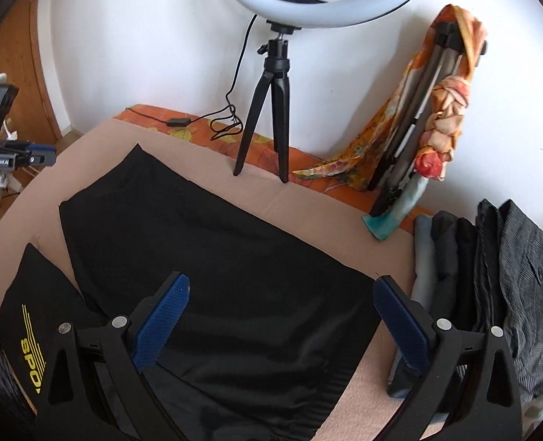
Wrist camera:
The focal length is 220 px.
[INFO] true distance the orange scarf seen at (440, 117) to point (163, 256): 13.3 inches
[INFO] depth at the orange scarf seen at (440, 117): 6.3 inches
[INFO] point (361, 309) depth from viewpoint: 8.4 inches
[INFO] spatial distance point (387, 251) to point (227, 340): 9.0 inches
